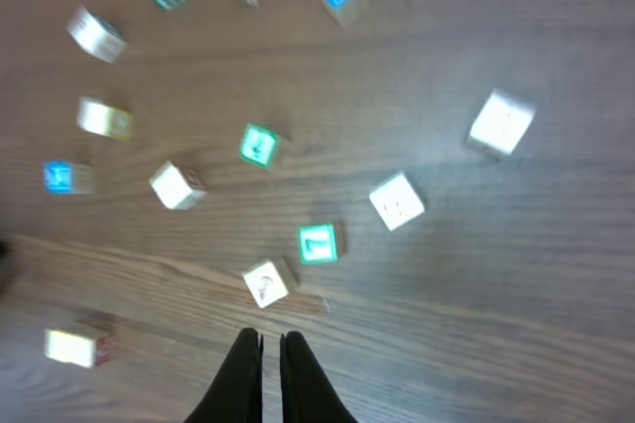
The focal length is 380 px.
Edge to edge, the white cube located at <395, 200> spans 2.9 centimeters.
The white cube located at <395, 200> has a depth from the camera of 27.8 centimeters.
